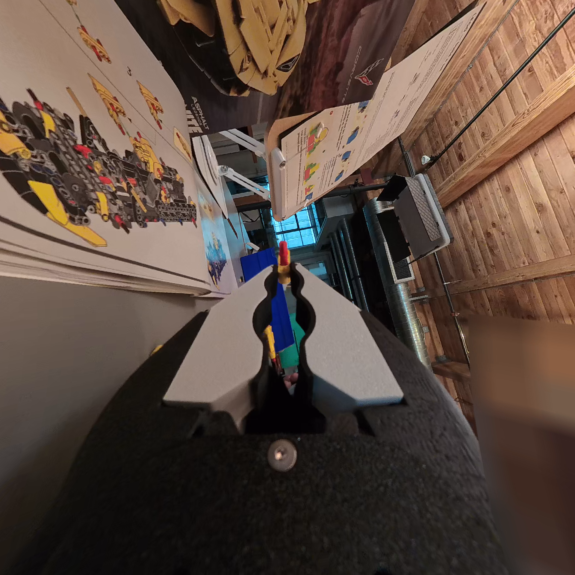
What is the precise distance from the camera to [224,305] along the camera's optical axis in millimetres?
98

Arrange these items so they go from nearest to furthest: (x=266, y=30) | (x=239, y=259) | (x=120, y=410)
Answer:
(x=120, y=410)
(x=266, y=30)
(x=239, y=259)

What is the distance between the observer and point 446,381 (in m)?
4.16

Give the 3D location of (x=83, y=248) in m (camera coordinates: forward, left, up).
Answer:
(0.108, 0.091, 0.018)

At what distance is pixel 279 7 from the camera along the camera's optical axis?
197 millimetres

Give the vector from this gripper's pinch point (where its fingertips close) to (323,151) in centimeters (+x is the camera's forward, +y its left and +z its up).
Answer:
(32.4, -7.1, 25.4)

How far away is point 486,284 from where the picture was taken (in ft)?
8.82

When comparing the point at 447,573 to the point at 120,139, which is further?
the point at 120,139

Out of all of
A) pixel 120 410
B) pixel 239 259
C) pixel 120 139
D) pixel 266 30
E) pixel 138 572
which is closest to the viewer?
pixel 138 572

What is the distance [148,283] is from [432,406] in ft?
0.52

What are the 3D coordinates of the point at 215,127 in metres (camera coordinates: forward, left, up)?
(0.304, 0.091, 0.202)

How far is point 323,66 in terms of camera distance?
258mm

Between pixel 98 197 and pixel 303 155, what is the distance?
393 millimetres

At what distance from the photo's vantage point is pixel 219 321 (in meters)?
0.09

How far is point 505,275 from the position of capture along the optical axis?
244.3cm

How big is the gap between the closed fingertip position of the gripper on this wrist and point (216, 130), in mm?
263

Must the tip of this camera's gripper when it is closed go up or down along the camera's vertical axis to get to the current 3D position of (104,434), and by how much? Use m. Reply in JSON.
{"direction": "down", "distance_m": 0.049}

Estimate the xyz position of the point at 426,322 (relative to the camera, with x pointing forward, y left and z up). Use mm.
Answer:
(4406, -2546, -643)

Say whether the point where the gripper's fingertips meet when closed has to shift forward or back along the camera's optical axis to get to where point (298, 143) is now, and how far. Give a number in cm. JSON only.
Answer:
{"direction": "forward", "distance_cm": 24.8}

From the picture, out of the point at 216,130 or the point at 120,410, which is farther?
the point at 216,130

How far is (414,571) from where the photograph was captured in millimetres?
37

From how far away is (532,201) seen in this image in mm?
2406

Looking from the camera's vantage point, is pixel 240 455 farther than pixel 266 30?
No

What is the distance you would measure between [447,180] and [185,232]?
364.7 cm

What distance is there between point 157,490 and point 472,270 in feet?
13.60

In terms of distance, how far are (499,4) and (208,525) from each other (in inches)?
155.02

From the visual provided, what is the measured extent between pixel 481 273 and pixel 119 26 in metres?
4.01
